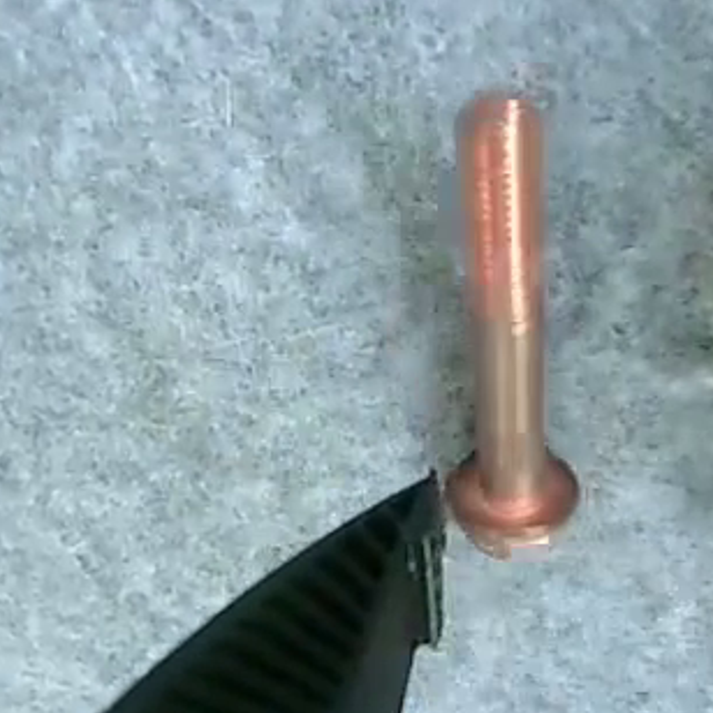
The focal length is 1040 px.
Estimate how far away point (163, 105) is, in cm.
15.0
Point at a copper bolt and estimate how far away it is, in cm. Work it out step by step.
Pixel: (503, 299)
Opposite edges: (512, 98), (512, 547)
Size in pixels = 547 - 98 = 449 px
Real size ≈ 6.5 cm
Depth = focal length · real size / size in pixels = 1040 · 6.5 / 449 = 15.1 cm
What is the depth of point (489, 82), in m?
0.141
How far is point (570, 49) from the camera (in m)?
0.137
